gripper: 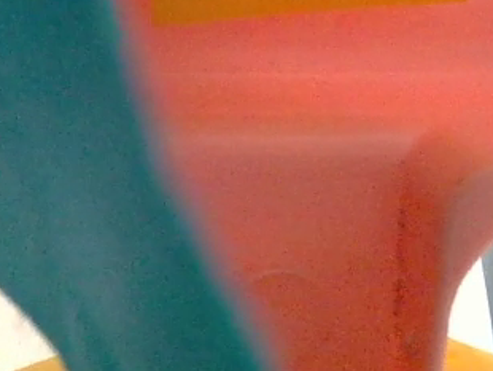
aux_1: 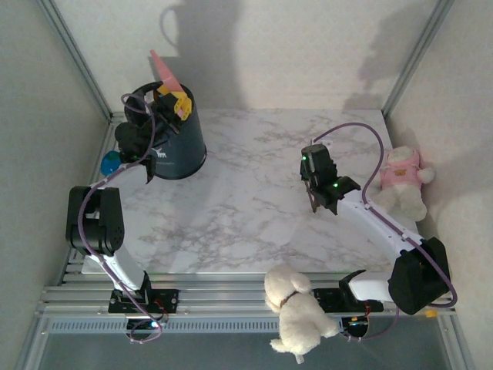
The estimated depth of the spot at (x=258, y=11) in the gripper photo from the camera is 7 cm.
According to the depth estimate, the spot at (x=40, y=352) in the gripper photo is 80 cm from the camera.
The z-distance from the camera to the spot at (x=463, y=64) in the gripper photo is 7 cm.
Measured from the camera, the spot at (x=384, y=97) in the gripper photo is 6 cm away.
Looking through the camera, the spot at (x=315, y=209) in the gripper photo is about 5 cm away.
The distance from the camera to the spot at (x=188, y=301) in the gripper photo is 6 cm.
